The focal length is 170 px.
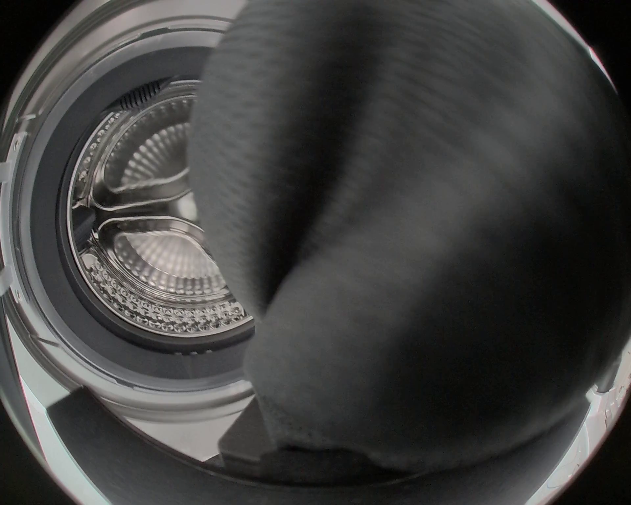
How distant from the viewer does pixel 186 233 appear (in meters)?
0.317

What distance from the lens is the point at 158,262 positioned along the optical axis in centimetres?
29.2

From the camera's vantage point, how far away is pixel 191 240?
0.330 m

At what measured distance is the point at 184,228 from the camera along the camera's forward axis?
30.9 cm

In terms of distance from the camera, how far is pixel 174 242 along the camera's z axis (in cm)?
30.7

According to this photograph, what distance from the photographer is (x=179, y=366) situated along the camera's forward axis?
5.41 inches

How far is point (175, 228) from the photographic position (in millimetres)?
297

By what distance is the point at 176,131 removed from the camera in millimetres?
234
